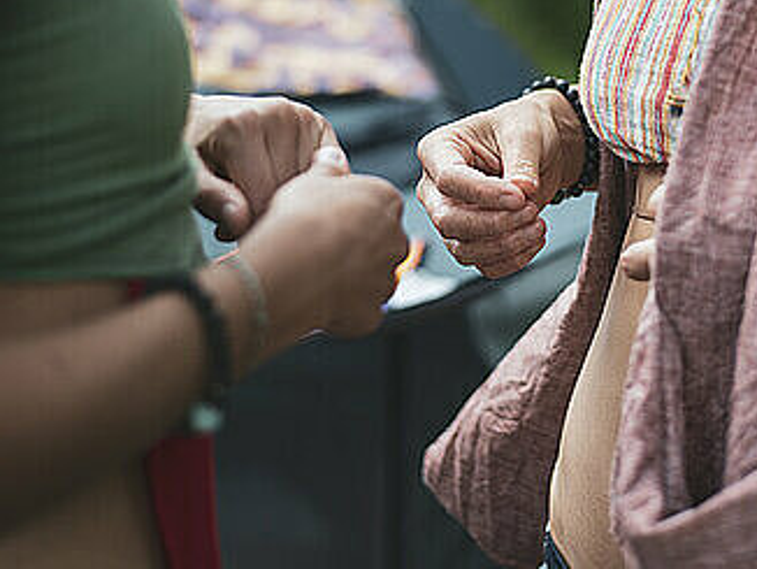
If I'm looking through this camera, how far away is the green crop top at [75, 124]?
98.6cm from the camera.
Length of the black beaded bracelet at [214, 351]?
Approximately 7.1cm.
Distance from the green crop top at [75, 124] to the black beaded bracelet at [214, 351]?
It comes to 12.1cm.
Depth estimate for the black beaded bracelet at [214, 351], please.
Approximately 99.8cm.
